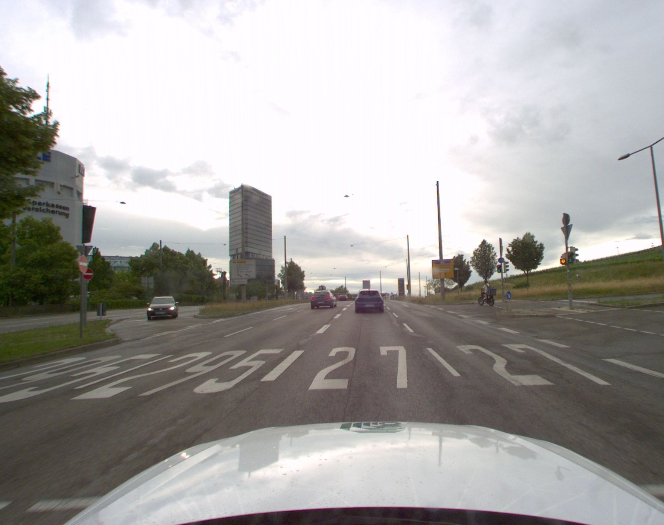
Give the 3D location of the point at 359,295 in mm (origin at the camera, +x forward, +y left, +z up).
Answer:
(21466, -1656, -1900)

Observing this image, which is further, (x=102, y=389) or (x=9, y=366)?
(x=9, y=366)

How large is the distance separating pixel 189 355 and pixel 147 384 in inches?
113

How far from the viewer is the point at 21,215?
10.3 meters

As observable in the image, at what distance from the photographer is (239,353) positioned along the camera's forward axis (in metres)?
9.41

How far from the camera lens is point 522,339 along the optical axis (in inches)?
388

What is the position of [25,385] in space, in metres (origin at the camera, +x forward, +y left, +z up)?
(7.27, 5.54, -2.24)

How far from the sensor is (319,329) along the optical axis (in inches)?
540

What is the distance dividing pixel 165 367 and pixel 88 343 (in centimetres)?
568

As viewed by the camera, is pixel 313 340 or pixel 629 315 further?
pixel 629 315

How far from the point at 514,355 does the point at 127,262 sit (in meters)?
70.0

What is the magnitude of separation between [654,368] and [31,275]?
151ft

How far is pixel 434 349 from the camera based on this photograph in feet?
28.6

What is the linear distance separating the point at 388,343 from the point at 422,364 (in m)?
2.84

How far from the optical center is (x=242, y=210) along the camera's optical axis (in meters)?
36.9

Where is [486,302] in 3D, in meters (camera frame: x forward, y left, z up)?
(25.66, -11.12, -2.86)

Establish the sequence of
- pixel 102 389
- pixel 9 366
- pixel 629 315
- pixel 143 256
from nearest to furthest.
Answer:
pixel 102 389
pixel 9 366
pixel 629 315
pixel 143 256

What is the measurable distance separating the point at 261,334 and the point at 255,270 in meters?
23.4

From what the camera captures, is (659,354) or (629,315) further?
(629,315)

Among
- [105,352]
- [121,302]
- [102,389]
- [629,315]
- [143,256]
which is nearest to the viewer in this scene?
[102,389]

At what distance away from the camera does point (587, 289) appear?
25722mm

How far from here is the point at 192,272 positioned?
81.4 m

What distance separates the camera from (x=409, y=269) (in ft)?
214
